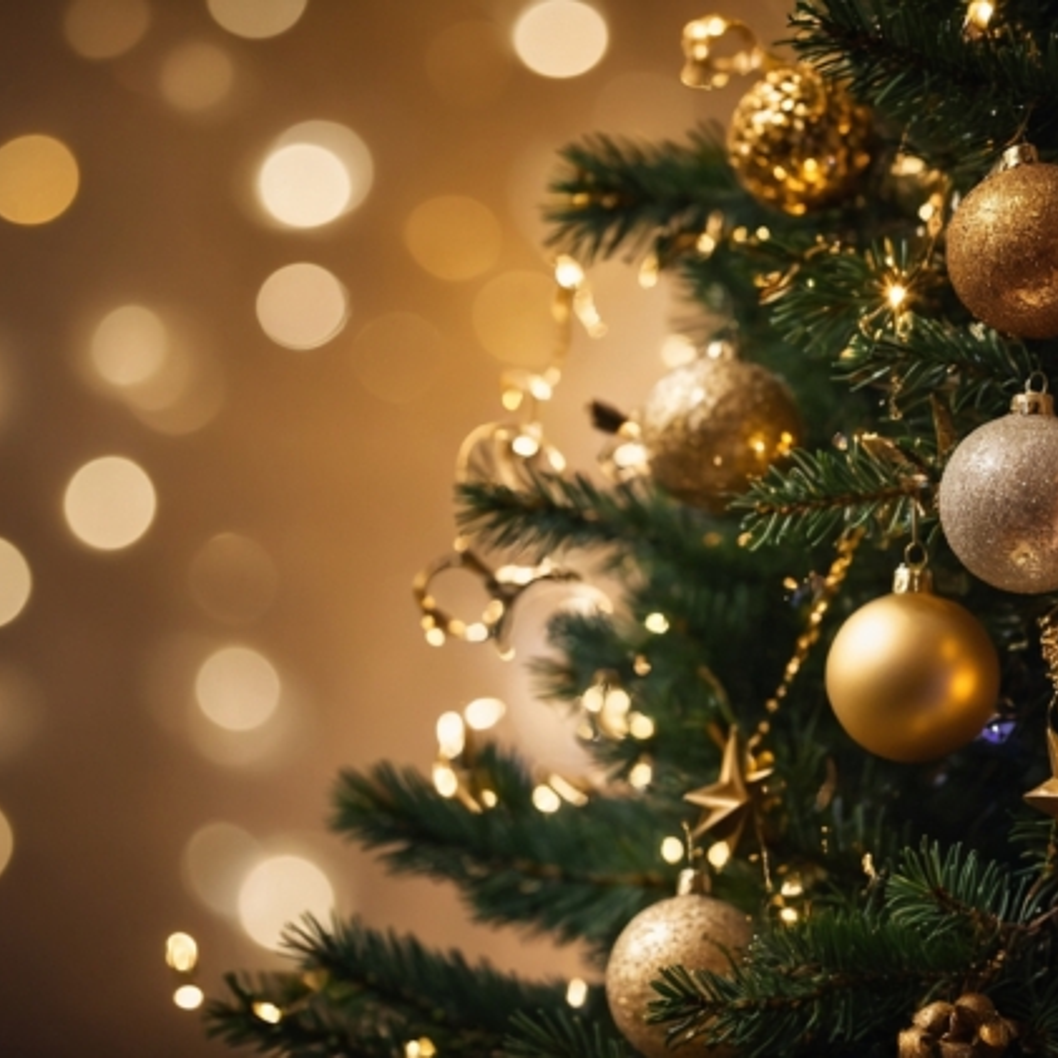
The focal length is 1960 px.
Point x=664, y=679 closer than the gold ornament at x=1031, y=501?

no

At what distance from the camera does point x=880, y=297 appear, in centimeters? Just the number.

69.2

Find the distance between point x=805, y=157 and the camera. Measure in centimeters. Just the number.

79.2

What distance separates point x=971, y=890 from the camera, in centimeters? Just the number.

62.5

